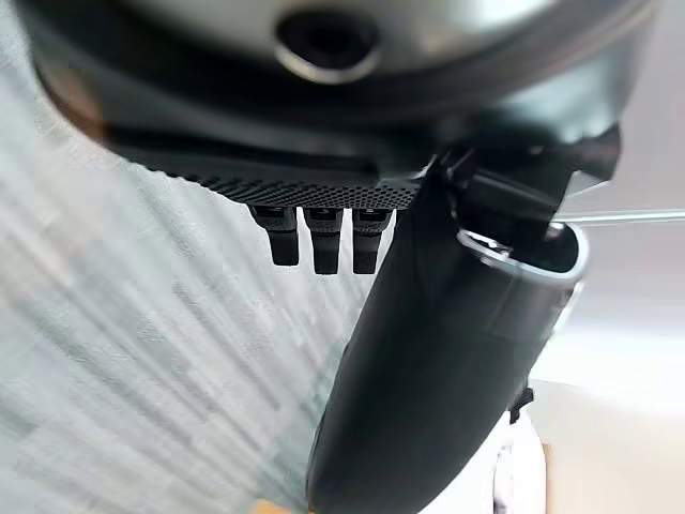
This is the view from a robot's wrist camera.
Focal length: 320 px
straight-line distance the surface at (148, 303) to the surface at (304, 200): 29 inches.
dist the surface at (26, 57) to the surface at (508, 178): 30 inches.
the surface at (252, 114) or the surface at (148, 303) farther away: The surface at (148, 303).
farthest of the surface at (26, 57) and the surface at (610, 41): The surface at (26, 57).
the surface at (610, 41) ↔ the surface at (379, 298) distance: 2 inches.
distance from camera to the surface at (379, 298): 3 inches.
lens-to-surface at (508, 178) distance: 2 inches.
